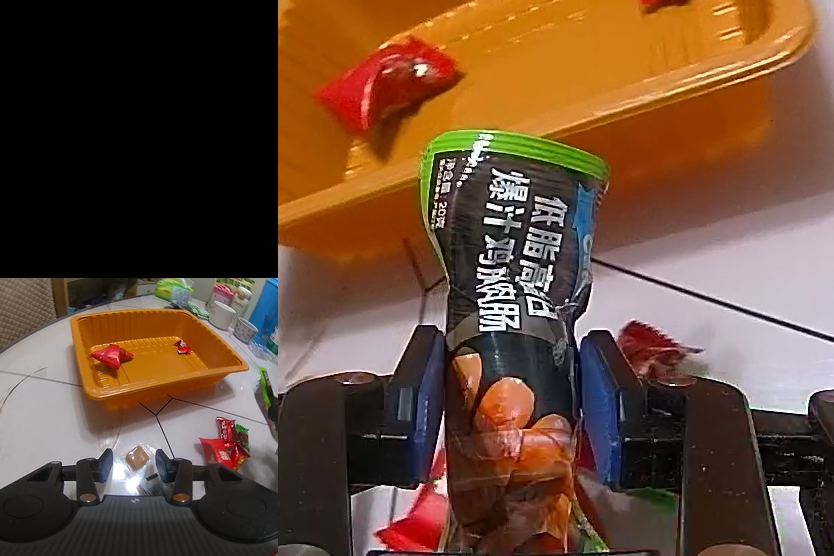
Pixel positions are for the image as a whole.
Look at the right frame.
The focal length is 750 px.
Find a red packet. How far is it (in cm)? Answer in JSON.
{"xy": [390, 82], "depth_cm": 38.1}
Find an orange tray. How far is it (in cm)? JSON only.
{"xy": [770, 57], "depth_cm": 20.8}
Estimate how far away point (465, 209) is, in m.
0.15
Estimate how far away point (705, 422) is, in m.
0.09
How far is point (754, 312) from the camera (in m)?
0.24
